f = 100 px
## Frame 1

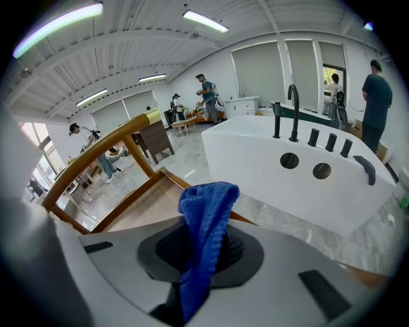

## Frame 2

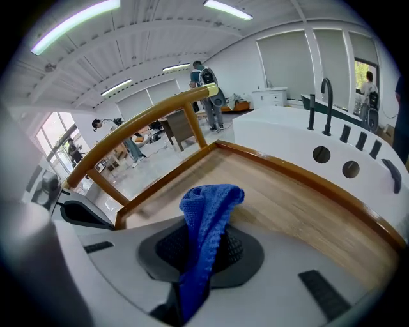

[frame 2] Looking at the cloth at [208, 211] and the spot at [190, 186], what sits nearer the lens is the cloth at [208, 211].
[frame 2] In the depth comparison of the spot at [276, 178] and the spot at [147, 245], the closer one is the spot at [147, 245].
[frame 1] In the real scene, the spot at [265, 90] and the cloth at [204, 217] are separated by 381 centimetres, point to point.
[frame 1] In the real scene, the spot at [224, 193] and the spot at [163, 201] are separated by 13 centimetres, point to point.
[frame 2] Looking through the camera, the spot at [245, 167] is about 15 centimetres away.
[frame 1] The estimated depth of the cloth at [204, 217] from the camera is 7 centimetres.
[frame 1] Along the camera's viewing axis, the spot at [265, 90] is 221 centimetres out.
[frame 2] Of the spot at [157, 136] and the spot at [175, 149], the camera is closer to the spot at [175, 149].
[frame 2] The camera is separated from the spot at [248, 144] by 79 centimetres.
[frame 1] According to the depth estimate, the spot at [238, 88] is 263 centimetres from the camera.
